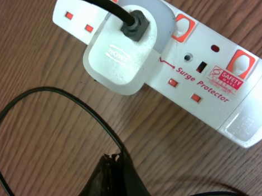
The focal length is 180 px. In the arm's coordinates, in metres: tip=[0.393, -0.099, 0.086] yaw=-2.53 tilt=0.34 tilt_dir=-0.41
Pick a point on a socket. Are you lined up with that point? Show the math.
Socket: pixel (210, 83)
Where the gripper would land: (136, 120)
Gap right in the image ~ 0.061 m
Gap up in the image ~ 0.040 m
Image right, in the arm's axes = (cos(yaw), sin(yaw)) = (cos(-2.53), sin(-2.53)) = (-0.819, -0.574)
Image up, in the arm's axes = (-sin(yaw), cos(yaw)) = (0.574, -0.819)
Move = gap right * image right + gap up * image up = 0.061 * (-0.819, -0.574) + 0.040 * (0.574, -0.819) = (-0.027, -0.068) m
Goal = tip + move = (0.393, -0.099) + (-0.027, -0.068) = (0.366, -0.167) m
Length of the move = sqrt((-0.027)**2 + (-0.068)**2) = 0.073 m
Lined up (within 0.02 m)? 0.073 >= 0.02, so no
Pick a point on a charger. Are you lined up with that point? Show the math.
Charger: pixel (121, 55)
Where the gripper would land: (136, 120)
Gap right in the image ~ -0.006 m
Gap up in the image ~ 0.060 m
Image right, in the arm's axes = (cos(yaw), sin(yaw)) = (cos(-2.53), sin(-2.53)) = (-0.819, -0.574)
Image up, in the arm's axes = (-sin(yaw), cos(yaw)) = (0.574, -0.819)
Move = gap right * image right + gap up * image up = -0.006 * (-0.819, -0.574) + 0.060 * (0.574, -0.819) = (0.039, -0.046) m
Goal = tip + move = (0.393, -0.099) + (0.039, -0.046) = (0.432, -0.145) m
Length of the move = sqrt(0.039**2 + (-0.046)**2) = 0.060 m
Lined up (within 0.02 m)? 0.060 >= 0.02, so no
